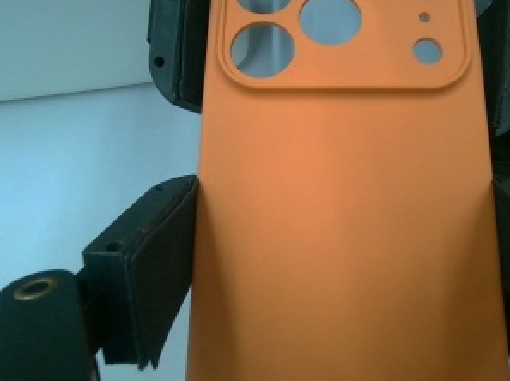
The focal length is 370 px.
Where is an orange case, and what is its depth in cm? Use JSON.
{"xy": [349, 287], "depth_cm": 8.1}
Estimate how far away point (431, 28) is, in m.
0.093
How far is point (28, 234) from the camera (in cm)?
21.2
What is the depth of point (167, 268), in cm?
7.2
